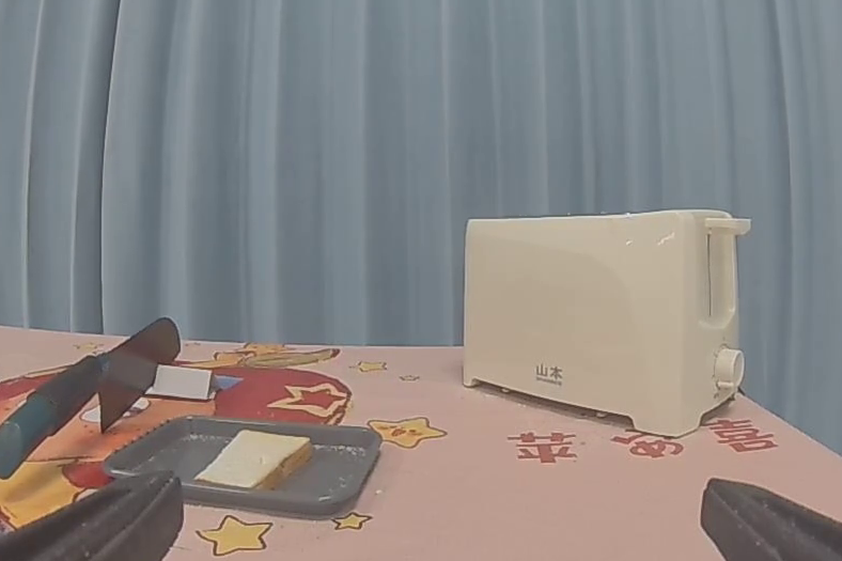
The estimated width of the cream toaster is 14.9 centimetres.
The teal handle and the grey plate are 16.9 centimetres apart.
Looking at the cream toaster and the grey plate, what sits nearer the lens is the grey plate.
